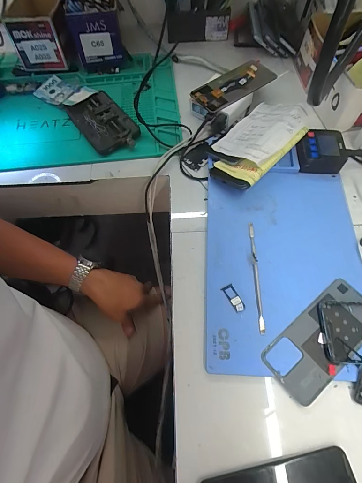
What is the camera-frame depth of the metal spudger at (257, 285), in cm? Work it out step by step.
Opposite edges: (250, 222), (262, 334)
True span parallel to the image plane ≈ 15.6 cm
Span in pixels = √((262 - 250)² + (334 - 222)²) = 113 px
Focal length ≈ 270 px
Distance = focal length · true span / span in pixels = 270 · 15.6 / 113 = 37.3 cm
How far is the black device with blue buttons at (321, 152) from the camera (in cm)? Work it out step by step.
Opposite edges: (296, 152), (347, 152)
True span parallel to the image plane ≈ 8.6 cm
Span in pixels = 347 - 296 = 51 px
Distance = focal length · true span / span in pixels = 270 · 8.6 / 51 = 45.5 cm
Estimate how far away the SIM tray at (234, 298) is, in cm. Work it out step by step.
Opposite edges: (225, 286), (242, 311)
True span parallel to the image plane ≈ 4.1 cm
Span in pixels = √((242 - 225)² + (311 - 286)²) = 30 px
Distance = focal length · true span / span in pixels = 270 · 4.1 / 30 = 36.9 cm
